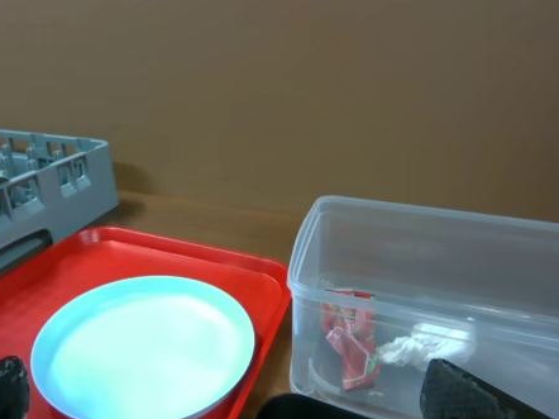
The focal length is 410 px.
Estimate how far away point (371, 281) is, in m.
0.44
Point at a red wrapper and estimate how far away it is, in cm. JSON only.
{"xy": [348, 327], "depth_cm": 27.5}
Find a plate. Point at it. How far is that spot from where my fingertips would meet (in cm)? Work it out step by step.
Where the fingertips would meet: at (224, 377), depth ≈ 9.5 cm
Plate: at (143, 348), depth ≈ 36.1 cm
Ahead = object depth - fingertip depth = 36.1 - 9.5 = 26.6 cm
Right of the fingertips ≈ -7.2 cm
Down from the fingertips ≈ 7.3 cm
Straight-line distance = sqrt(ahead^2 + right^2 + down^2) = sqrt(26.6^2 + (-7.2)^2 + 7.3^2) = 28.5 cm
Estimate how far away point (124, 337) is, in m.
0.37
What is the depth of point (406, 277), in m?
0.43
